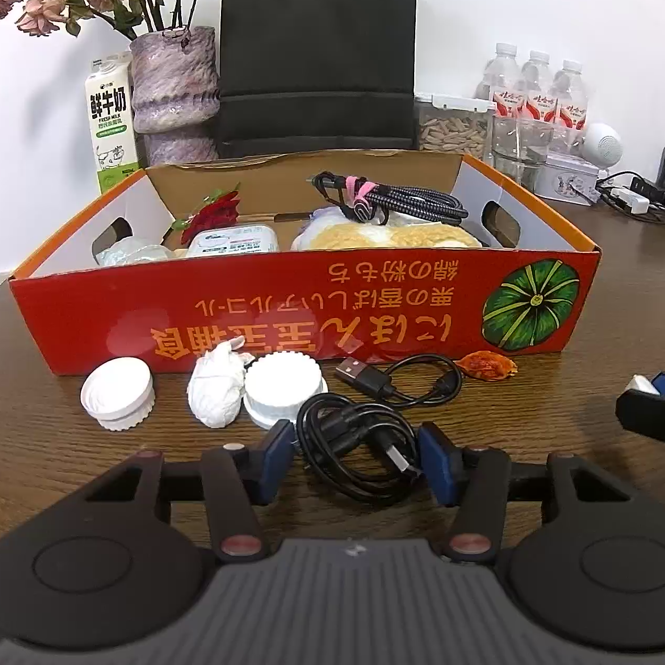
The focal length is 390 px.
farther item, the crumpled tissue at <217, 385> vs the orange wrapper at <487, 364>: orange wrapper
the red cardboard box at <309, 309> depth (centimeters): 18.2
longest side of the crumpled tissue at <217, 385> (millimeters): 42
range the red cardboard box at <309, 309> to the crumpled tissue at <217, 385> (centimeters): 5.5
